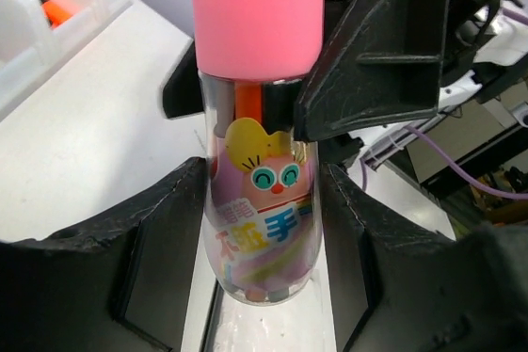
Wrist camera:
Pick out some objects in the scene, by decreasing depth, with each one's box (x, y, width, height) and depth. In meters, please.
1. orange object: [42, 0, 30, 28], 0.456 m
2. orange object: [235, 82, 28, 41], 0.118 m

